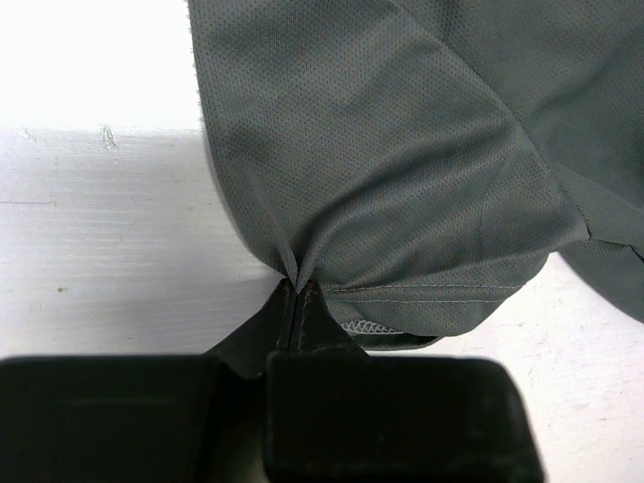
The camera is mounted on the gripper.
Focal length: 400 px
**Question:** Where along the depth axis is point (458, 146), counting from the camera? A rough figure will do.
**Answer:** approximately 15 centimeters

**Question:** How far is point (256, 206) from point (316, 296)? A rough figure will do.
**Answer:** approximately 4 centimeters

**Question:** Camera distance of point (352, 16)? A rough figure will do.
**Answer:** approximately 12 centimeters

**Question:** Estimate depth: point (316, 296). A rough figure will do.
**Answer:** approximately 12 centimeters

**Question:** How far does point (352, 56) lie from the point of view of this shot? A rough figure will do.
**Answer:** approximately 12 centimeters

